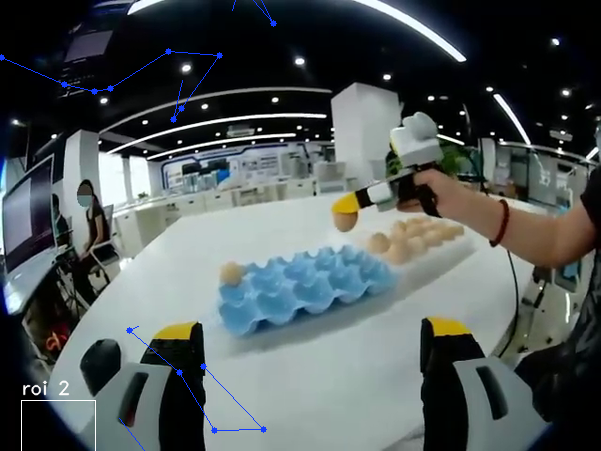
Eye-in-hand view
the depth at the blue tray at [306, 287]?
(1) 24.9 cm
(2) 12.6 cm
(1) 24.9 cm
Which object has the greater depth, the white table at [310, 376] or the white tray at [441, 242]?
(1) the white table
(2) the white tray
(2) the white tray
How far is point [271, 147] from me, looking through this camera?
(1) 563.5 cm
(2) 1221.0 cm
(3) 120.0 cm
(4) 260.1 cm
(1) 563.5 cm
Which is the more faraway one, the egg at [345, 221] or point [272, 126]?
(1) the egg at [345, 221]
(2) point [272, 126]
(2) point [272, 126]
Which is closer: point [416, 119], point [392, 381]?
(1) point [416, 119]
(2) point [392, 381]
(2) point [392, 381]
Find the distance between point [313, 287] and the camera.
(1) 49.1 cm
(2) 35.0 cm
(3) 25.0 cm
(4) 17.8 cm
(3) 25.0 cm
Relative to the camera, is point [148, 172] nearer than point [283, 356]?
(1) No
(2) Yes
(1) No
